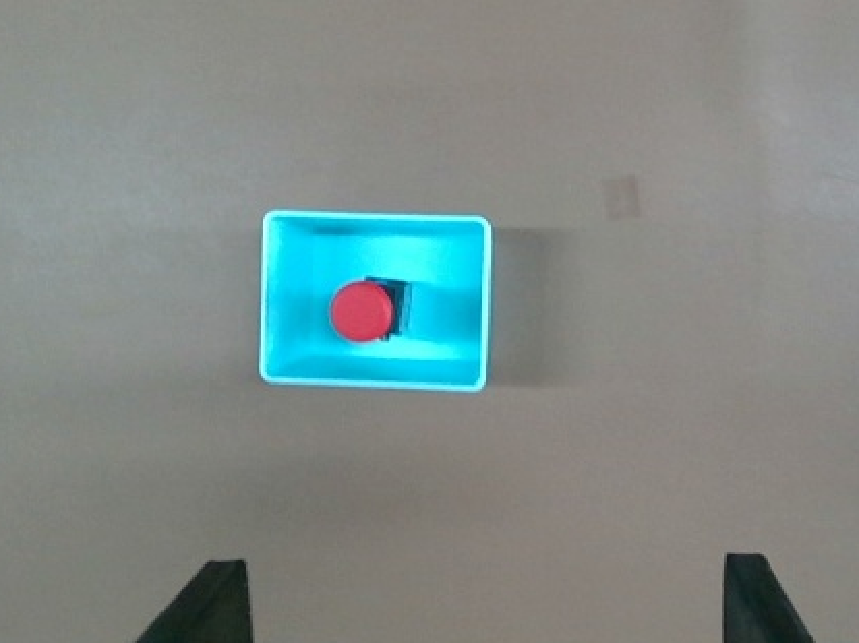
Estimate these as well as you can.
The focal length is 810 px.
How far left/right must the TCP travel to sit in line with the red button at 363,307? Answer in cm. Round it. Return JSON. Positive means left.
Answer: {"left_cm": 10}
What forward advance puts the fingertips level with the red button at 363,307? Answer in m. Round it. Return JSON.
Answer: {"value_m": 0.33}
